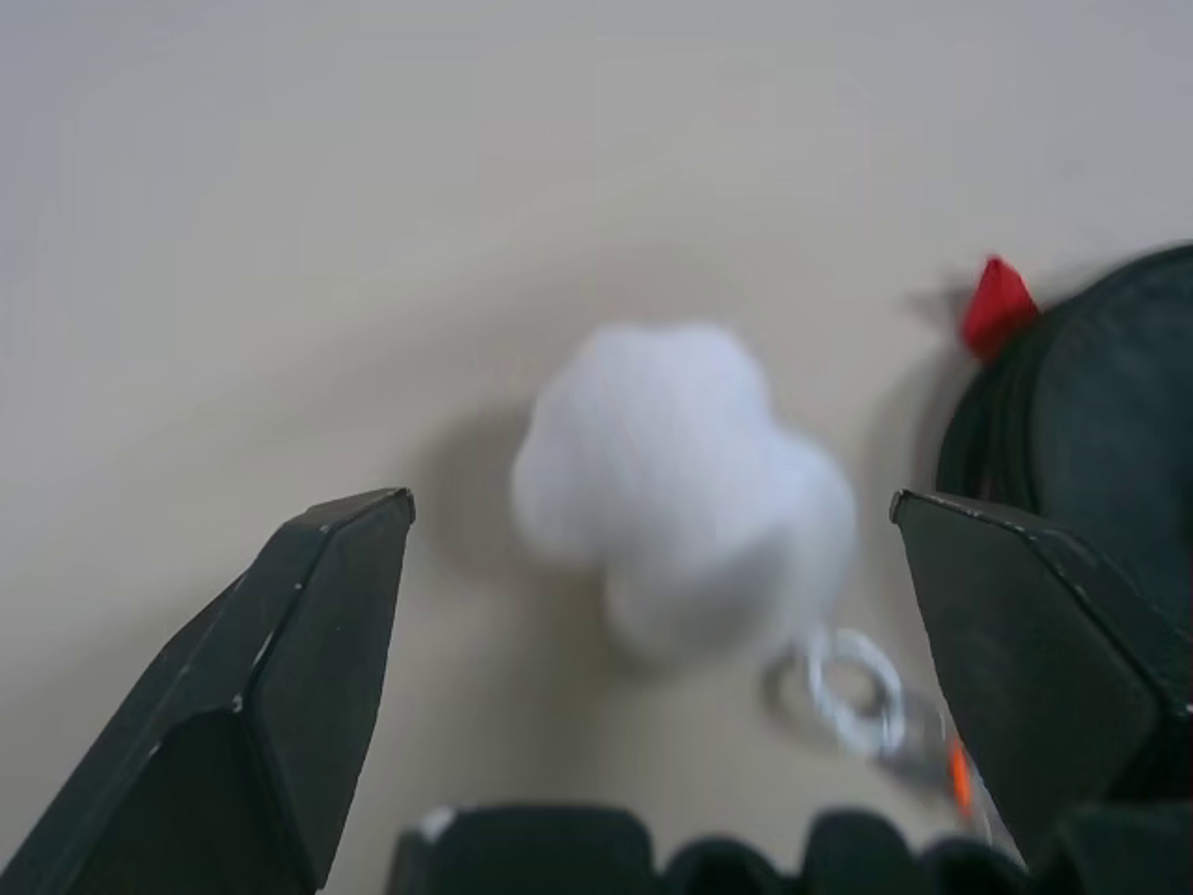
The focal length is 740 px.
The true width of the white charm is 42 millimeters.
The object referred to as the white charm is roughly 66 millimeters long.
